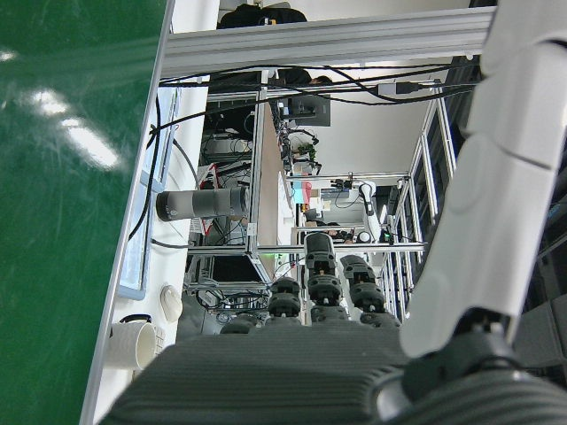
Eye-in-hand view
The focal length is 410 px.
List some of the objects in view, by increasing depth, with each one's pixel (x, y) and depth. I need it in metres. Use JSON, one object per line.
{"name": "green board", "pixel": [75, 75], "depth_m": 0.273}
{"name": "white ribbed cup", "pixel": [131, 345], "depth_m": 0.732}
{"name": "gray black tumbler", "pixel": [171, 205], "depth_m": 1.037}
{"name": "white computer mouse", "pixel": [171, 302], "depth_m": 1.051}

